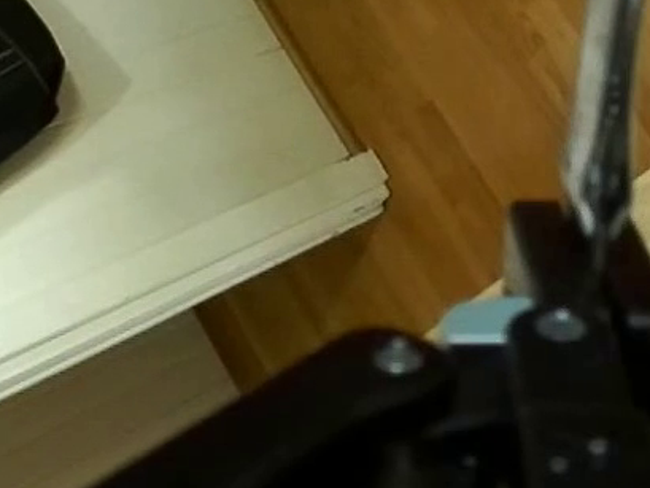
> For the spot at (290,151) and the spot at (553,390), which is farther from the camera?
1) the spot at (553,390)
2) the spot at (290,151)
2)
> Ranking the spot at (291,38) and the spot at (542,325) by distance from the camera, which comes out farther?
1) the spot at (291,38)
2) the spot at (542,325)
1)
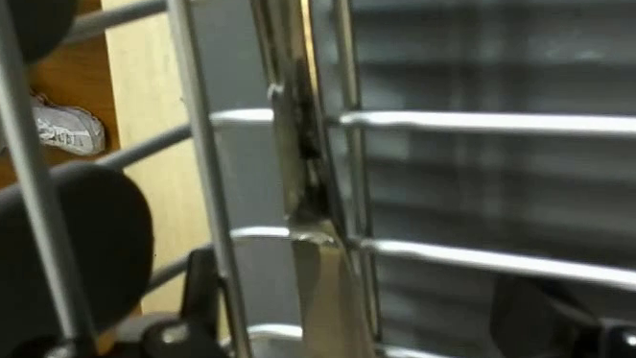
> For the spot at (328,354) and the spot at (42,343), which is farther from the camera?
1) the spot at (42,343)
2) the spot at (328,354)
2)
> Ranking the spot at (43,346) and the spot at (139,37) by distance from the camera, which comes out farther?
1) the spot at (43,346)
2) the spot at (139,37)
2)
